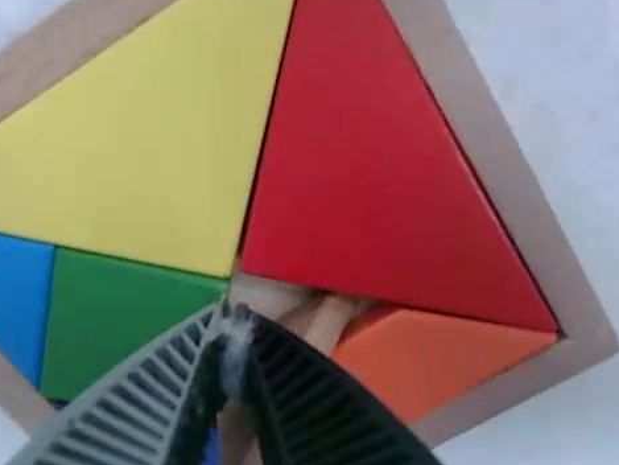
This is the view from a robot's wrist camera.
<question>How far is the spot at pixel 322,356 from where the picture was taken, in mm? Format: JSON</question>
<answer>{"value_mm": 107}</answer>
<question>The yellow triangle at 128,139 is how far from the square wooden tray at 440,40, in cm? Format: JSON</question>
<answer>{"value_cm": 6.2}</answer>
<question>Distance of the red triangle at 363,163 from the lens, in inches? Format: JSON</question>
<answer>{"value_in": 4.6}</answer>
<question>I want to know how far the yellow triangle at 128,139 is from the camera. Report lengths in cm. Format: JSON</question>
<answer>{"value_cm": 11.2}</answer>
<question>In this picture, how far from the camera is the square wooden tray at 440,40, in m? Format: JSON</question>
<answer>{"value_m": 0.113}</answer>
